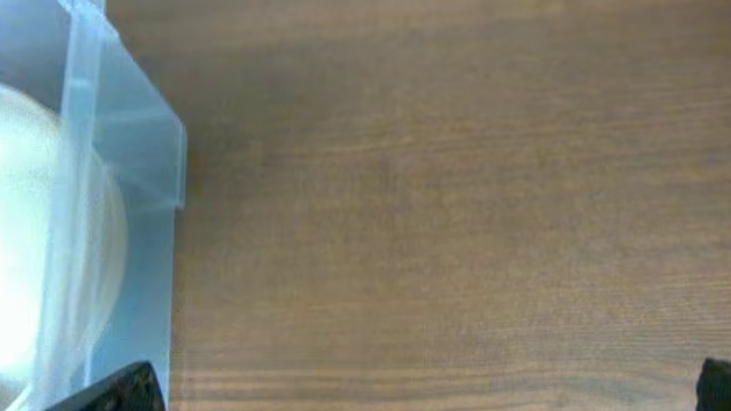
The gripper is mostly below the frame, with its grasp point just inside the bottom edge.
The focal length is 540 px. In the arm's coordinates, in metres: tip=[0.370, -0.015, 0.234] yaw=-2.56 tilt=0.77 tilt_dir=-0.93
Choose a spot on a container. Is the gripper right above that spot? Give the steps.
Container: pixel (4, 25)
Going straight down, the gripper lands at: (440, 387)
Gap right in the picture ≈ -0.247 m
Gap up in the picture ≈ 0.192 m
Picture right, in the arm's axes = (cos(yaw), sin(yaw)) = (cos(-2.56), sin(-2.56)) = (-0.836, -0.549)
Picture up, in the arm's axes = (-sin(yaw), cos(yaw)) = (0.549, -0.836)
Move = gap right × picture right + gap up × picture up = -0.247 × (-0.836, -0.549) + 0.192 × (0.549, -0.836) = (0.312, -0.025) m
New position = tip + move = (0.370, -0.015) + (0.312, -0.025) = (0.682, -0.040) m
Distance to move = √(0.312² + (-0.025)²) = 0.313 m
Lined up (within 0.02 m)? 0.313 ≥ 0.02, so no
